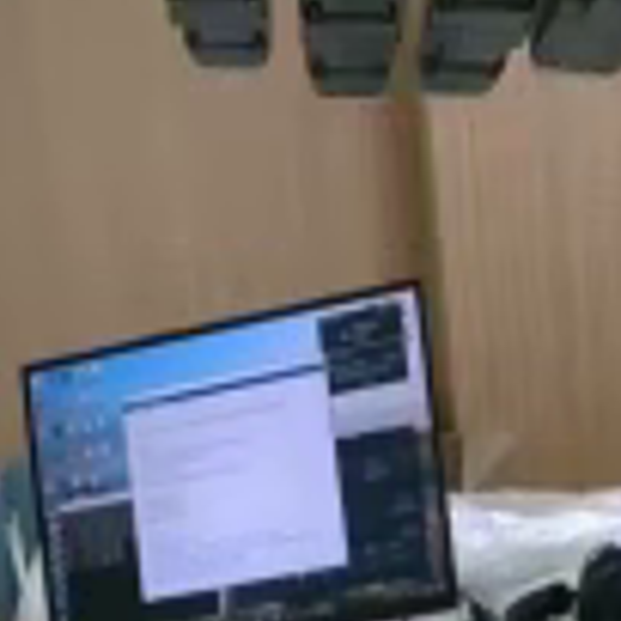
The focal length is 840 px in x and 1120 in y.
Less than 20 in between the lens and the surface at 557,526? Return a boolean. False
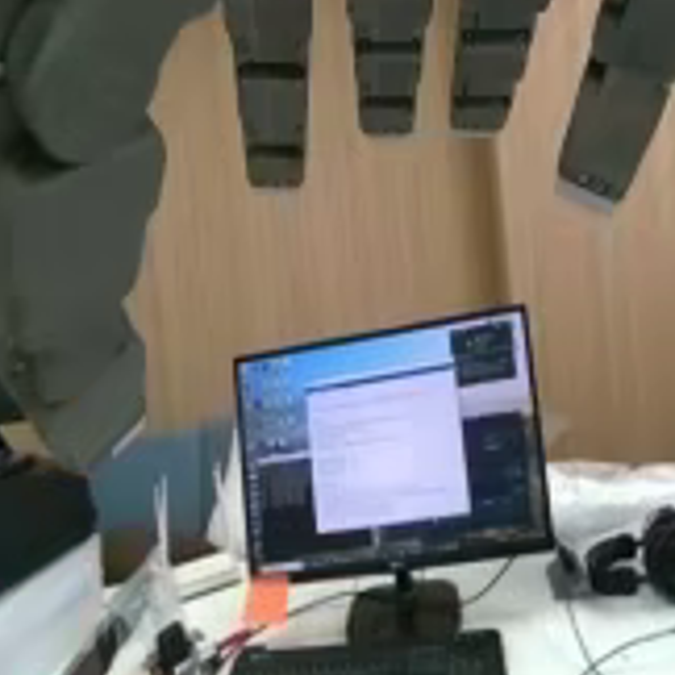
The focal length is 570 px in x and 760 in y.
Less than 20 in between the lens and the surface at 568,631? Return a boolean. False
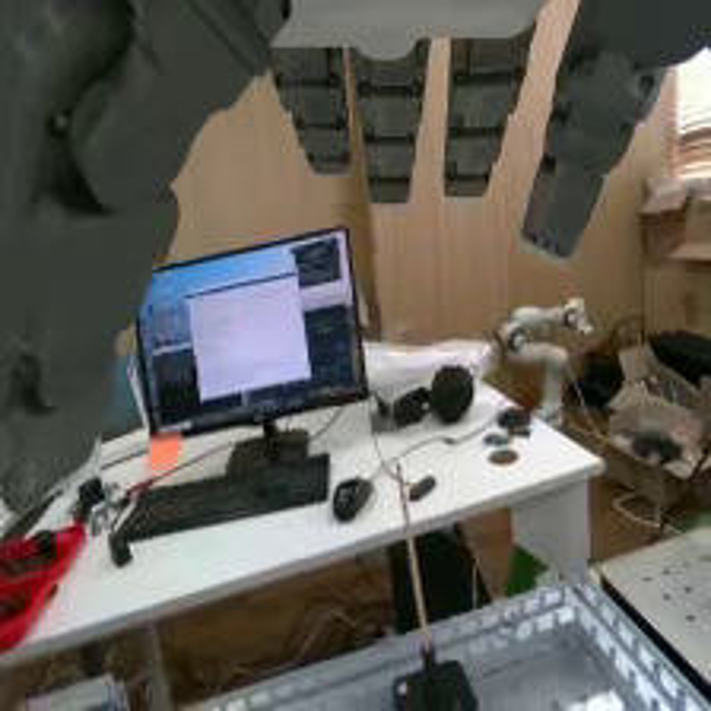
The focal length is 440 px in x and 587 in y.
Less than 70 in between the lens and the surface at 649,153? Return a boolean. False
